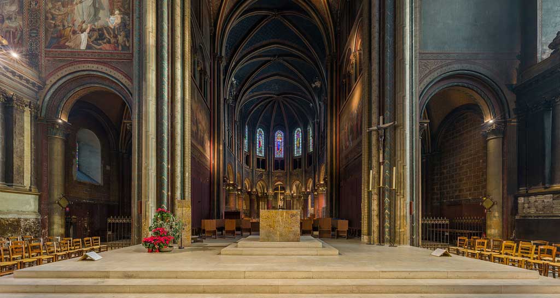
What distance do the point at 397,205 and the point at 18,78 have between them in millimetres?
14889

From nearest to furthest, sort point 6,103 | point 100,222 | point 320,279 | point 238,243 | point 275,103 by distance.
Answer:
point 320,279, point 238,243, point 6,103, point 100,222, point 275,103

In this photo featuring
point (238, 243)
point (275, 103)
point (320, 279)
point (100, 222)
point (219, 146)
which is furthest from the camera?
point (275, 103)

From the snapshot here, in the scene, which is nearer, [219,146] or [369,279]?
[369,279]

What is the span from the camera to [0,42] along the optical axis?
13203 mm

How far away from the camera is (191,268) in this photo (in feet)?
28.0

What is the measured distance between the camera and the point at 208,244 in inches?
575

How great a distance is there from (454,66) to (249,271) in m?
12.7

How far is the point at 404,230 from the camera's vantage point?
1445 centimetres

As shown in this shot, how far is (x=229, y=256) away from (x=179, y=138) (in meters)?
6.83

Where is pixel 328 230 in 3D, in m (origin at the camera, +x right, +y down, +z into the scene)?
(2.53, 4.27, 20.16)

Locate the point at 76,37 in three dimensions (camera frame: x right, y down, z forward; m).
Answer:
(-8.36, -4.59, 15.83)

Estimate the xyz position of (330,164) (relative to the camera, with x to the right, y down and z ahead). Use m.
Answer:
(3.96, 1.19, 30.53)

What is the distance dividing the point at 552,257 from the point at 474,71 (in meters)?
9.03

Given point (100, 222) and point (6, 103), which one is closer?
point (6, 103)

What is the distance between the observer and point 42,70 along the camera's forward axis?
15641mm

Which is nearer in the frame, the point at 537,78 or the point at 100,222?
the point at 537,78

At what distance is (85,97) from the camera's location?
19.0 m

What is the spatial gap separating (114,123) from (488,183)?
755 inches

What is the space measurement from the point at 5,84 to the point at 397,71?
1434 cm

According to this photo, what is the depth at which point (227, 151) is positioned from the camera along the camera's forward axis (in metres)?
38.0

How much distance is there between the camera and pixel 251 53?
37.0m

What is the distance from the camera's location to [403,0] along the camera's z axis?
49.3 ft
